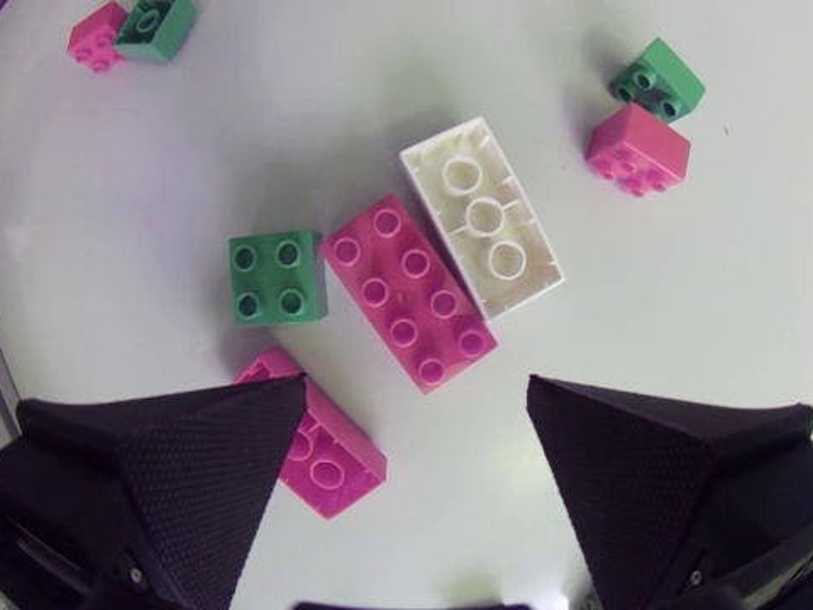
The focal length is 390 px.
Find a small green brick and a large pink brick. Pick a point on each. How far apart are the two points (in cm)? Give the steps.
Small green brick: at (276, 268), depth ~ 12.5 cm
Large pink brick: at (393, 273), depth ~ 12.7 cm
Difference in the image plane ~ 4.0 cm
Depth difference = 12.7 - 12.5 = 0.2 cm
Total distance = sqrt(difference in the image plane**2 + depth difference**2) = sqrt(4.0**2 + 0.2**2) = 4.0 cm
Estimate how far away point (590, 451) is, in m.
0.073
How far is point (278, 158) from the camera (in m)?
0.140
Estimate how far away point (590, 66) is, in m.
0.145
